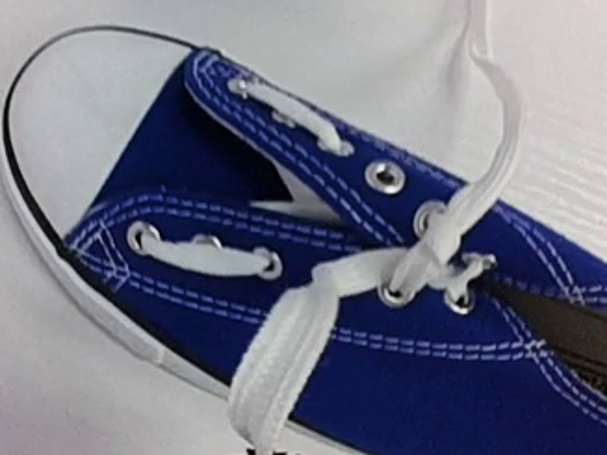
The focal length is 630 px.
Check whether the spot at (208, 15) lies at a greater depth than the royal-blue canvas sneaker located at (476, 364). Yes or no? Yes.
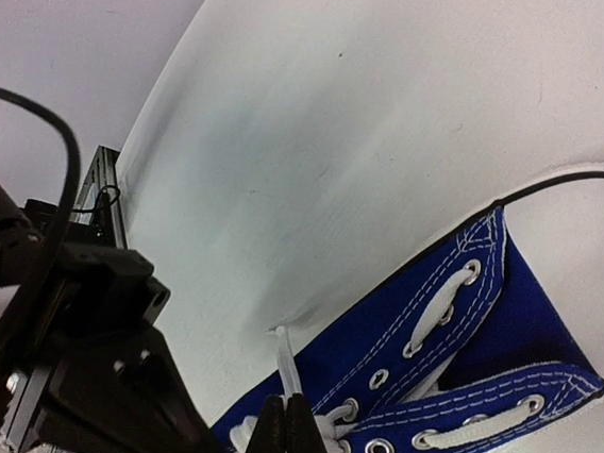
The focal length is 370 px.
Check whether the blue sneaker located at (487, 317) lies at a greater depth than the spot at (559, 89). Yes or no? No.
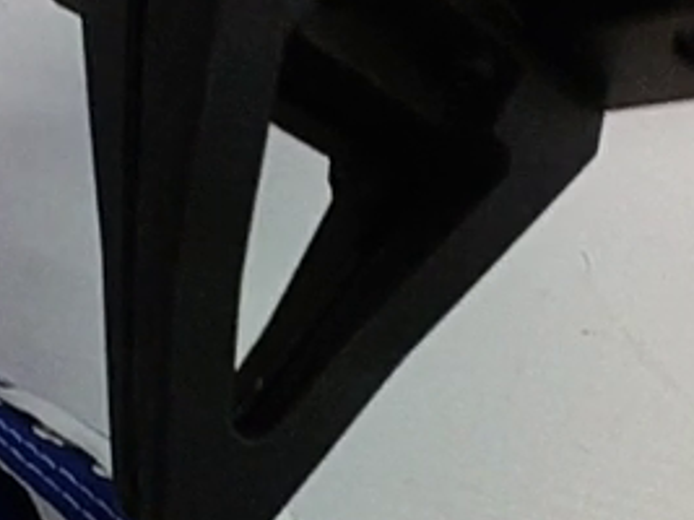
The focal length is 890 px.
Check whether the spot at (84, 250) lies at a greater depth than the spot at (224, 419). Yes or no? Yes.
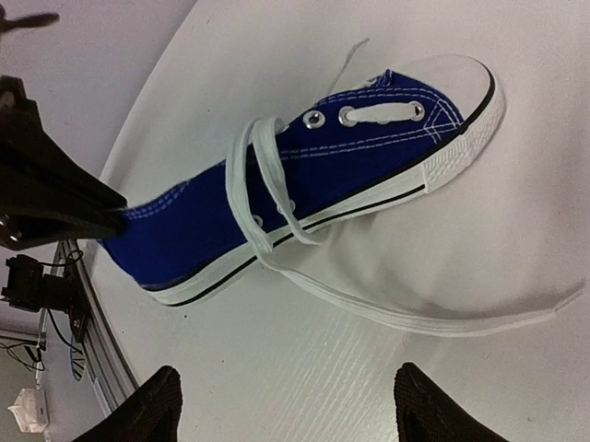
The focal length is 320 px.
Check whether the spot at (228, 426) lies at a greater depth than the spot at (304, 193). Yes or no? Yes.
